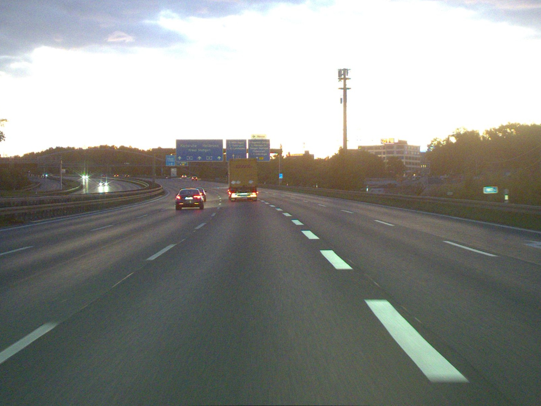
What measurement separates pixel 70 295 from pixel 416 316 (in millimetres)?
5400

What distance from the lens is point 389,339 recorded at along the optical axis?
1169 cm

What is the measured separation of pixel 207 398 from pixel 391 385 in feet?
4.94

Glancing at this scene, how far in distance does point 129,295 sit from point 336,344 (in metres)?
5.86

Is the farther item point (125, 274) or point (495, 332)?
point (125, 274)

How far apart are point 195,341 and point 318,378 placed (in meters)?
2.42

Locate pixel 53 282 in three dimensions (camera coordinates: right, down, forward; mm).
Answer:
(-3525, 1287, 18830)

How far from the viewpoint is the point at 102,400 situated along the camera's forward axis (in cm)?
842

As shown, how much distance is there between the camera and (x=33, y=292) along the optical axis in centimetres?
1717

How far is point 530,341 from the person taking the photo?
38.1ft

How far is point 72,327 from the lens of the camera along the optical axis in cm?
1288

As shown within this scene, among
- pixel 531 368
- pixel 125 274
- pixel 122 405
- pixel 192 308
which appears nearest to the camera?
pixel 122 405

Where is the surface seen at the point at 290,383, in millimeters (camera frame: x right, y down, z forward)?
(156, 1414, 9174)

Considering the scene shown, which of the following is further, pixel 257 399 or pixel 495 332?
pixel 495 332

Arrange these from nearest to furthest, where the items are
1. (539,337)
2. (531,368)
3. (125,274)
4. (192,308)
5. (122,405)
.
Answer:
(122,405)
(531,368)
(539,337)
(192,308)
(125,274)

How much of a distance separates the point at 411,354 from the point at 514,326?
266 cm

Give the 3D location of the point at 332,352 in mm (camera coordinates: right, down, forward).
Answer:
(587, 1397, 10911)

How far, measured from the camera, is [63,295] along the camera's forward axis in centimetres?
1674

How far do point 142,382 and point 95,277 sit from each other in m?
10.6

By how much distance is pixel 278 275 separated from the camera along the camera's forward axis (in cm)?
2030

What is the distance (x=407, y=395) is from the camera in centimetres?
870

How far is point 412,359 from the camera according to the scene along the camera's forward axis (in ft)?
34.3
